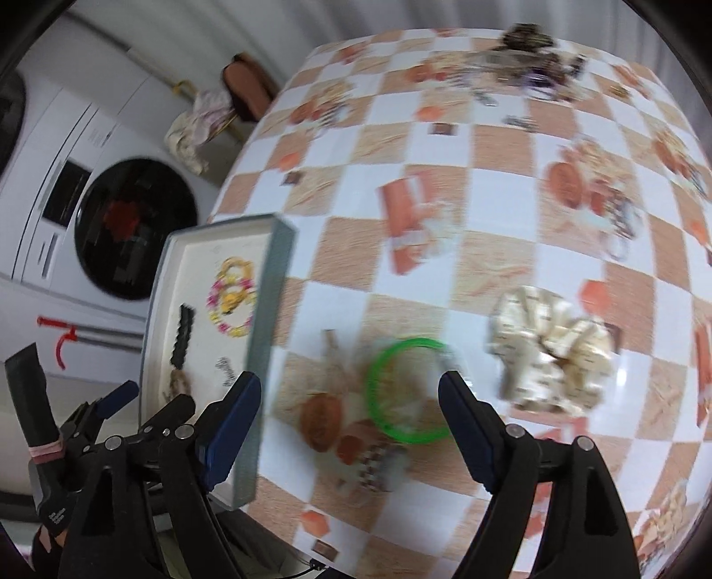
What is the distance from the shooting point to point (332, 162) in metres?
0.280

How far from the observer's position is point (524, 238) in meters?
0.182

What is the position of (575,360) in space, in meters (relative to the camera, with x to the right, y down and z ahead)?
(0.137, 0.034, 0.121)

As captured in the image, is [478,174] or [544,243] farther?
[478,174]

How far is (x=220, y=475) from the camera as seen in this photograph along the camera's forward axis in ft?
0.220

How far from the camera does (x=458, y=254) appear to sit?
0.665 ft

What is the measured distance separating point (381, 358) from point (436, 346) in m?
0.044

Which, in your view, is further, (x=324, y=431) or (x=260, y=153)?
(x=260, y=153)

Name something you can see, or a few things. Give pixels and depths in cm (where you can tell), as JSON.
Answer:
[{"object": "green bangle", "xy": [407, 390]}, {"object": "checkered tablecloth", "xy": [503, 187], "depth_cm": 19.7}, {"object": "cream scrunchie", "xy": [550, 348], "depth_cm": 14.2}]

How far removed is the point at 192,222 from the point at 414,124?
0.944 meters

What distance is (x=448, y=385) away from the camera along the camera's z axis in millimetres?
100

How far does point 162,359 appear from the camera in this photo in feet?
1.071

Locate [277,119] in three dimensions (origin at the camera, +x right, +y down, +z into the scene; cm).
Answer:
(-11.3, -29.1, 35.1)

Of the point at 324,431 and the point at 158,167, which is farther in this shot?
the point at 158,167

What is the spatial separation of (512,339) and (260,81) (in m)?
0.930

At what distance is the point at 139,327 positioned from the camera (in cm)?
79.2

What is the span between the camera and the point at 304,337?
24.2cm

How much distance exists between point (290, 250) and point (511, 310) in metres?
0.207
